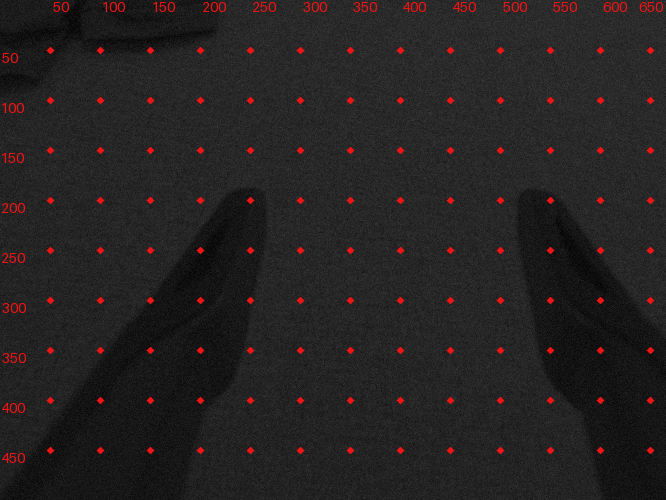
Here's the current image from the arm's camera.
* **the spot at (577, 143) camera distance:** 26.8cm
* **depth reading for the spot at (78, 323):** 18.9cm
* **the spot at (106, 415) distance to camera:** 6.8cm
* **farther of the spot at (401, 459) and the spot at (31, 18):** The spot at (31, 18)
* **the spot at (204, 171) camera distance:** 22.3cm
